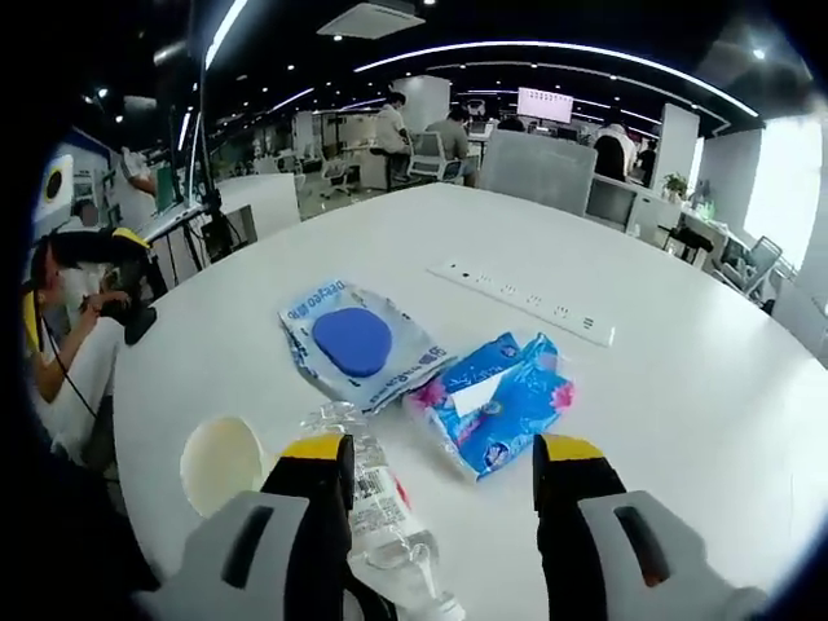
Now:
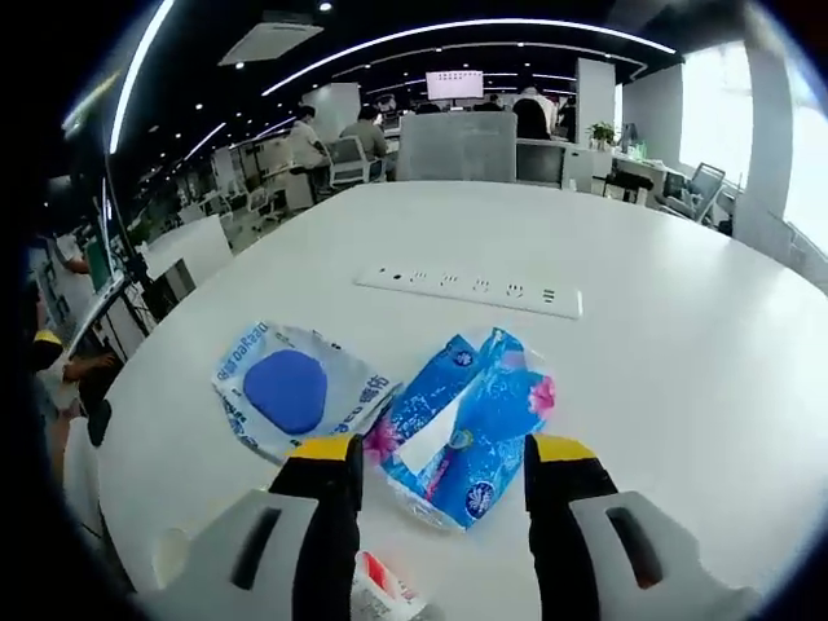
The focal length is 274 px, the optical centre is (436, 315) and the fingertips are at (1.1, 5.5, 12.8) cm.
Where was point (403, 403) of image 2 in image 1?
[454, 371]
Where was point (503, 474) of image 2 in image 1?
[519, 443]
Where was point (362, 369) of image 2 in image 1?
[426, 339]
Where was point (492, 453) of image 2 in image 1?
[514, 424]
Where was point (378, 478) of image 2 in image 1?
[426, 417]
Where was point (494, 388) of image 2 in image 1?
[528, 379]
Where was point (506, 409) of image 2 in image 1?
[533, 397]
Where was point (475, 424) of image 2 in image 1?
[507, 400]
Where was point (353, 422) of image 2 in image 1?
[412, 375]
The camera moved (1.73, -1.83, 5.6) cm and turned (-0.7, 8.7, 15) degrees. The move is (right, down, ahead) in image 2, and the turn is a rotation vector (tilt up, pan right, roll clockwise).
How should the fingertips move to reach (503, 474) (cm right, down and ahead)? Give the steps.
Match in image 1: (519, 443)
Lens distortion: too large to triangulate
Estimated depth ~ 14.7 cm
Right of the camera ~ 4.2 cm
Down from the camera ~ 10.0 cm
Offset = (right, down, depth) - fingertips = (4.2, 10.0, 14.7) - (1.1, 5.5, 12.8) = (3.1, 4.5, 1.9) cm
Is that point where the fingertips would close? no
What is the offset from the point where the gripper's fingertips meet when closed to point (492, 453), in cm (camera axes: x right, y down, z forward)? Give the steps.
Match in image 1: (514, 424)
Lens distortion: too large to triangulate
Estimated depth ~ 15.4 cm
Right of the camera ~ 3.5 cm
Down from the camera ~ 8.7 cm
Offset = (right, down, depth) - fingertips = (3.5, 8.7, 15.4) - (1.1, 5.5, 12.8) = (2.4, 3.2, 2.6) cm
Is that point where the fingertips would close? no
